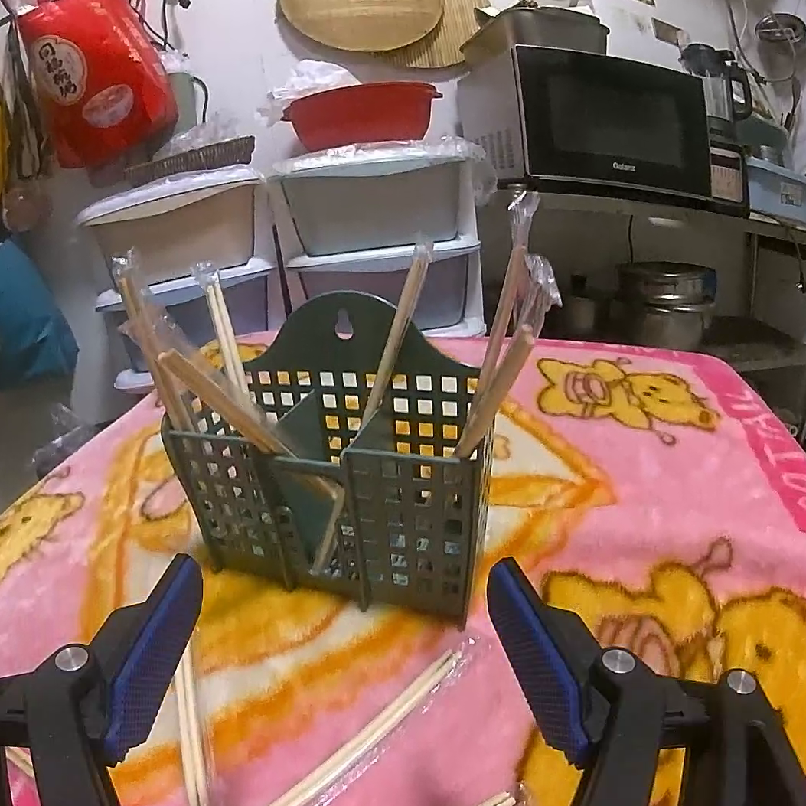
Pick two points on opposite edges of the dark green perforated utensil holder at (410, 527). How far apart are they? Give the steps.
True span ≈ 17.5 cm
Opposite edges: (301, 584), (362, 294)
Span in pixels = sqrt((362 - 301)^2 + (584 - 294)^2) = 296 px
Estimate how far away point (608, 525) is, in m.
0.274
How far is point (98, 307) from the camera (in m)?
0.748
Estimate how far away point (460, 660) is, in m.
0.222
